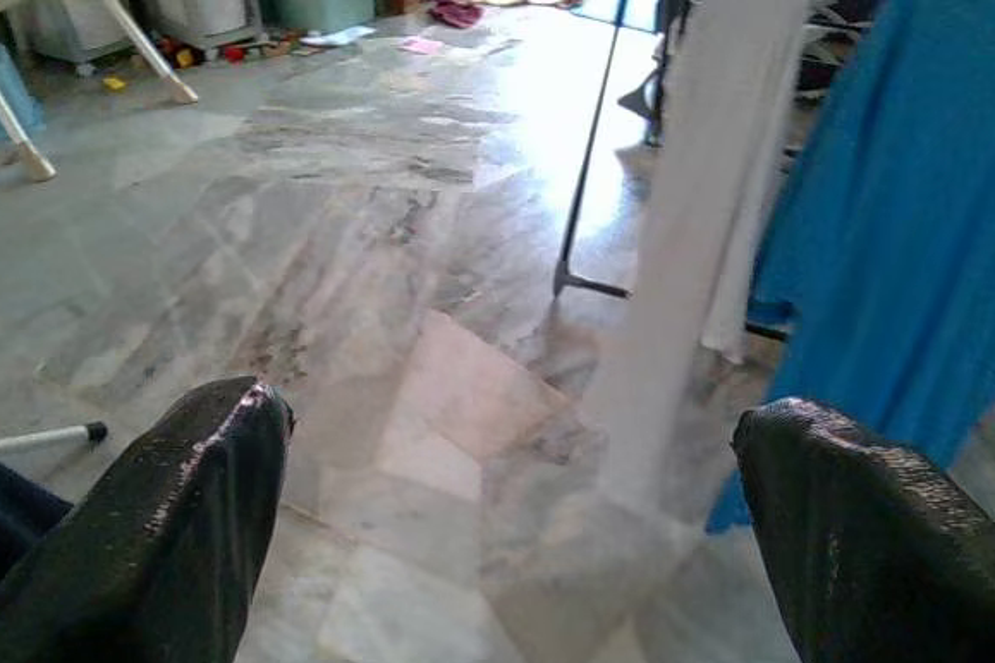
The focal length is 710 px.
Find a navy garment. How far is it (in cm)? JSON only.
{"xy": [891, 256], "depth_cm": 60.2}
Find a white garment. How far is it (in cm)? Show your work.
Location: (715, 181)
Edge pixels: (643, 233), (752, 263)
Span in the image = √((752 - 643)² + (263 - 233)²) = 113 px
True span ≈ 10.3 cm
Depth = focal length · true span / span in the image = 710 · 10.3 / 113 = 64.7 cm
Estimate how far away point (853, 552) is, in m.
0.073
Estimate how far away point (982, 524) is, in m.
0.065
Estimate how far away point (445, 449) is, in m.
1.060
